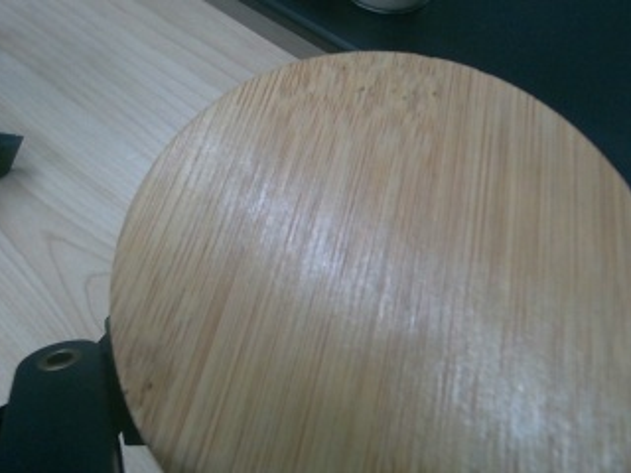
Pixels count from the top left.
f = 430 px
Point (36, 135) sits 21.8cm from the camera.
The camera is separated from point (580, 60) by 22.5cm.
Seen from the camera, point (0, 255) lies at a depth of 18.8cm.
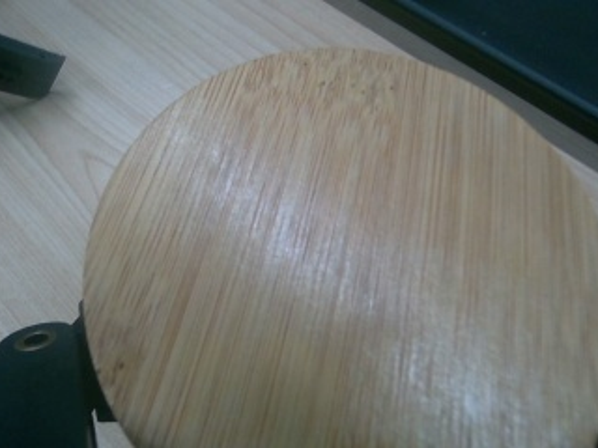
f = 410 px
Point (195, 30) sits 21.8cm from the camera.
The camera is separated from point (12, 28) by 21.4cm.
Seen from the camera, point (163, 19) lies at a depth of 22.1cm.
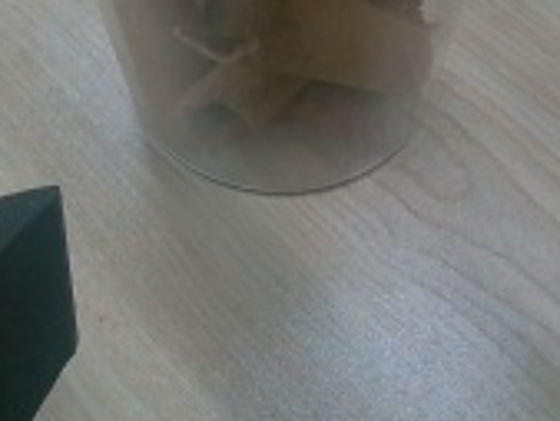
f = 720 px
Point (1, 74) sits 15.3cm from the camera.
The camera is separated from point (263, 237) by 13.9cm.
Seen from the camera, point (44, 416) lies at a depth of 12.8cm.
